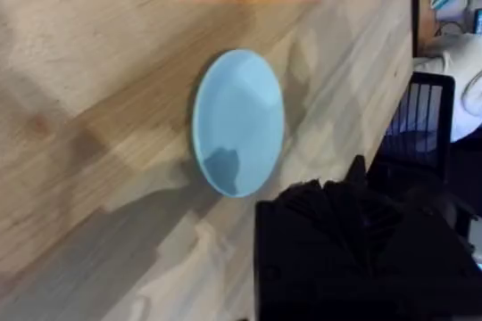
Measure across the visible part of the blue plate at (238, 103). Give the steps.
Physical span ≈ 11.2 cm
Edge pixels: (238, 50), (238, 196)
Apparent span = 196 − 50 = 146 px
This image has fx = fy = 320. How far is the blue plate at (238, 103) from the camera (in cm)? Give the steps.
Depth = focal length × physical span ÷ apparent span = 320 × 11.2 ÷ 146 = 24.5 cm
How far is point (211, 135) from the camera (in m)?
0.232
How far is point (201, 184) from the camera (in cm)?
23.5
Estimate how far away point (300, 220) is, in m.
0.152
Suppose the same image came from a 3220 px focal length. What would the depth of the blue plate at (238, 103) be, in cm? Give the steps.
Depth = focal length × physical span ÷ apparent span = 3220 × 11.2 ÷ 146 = 247.0 cm
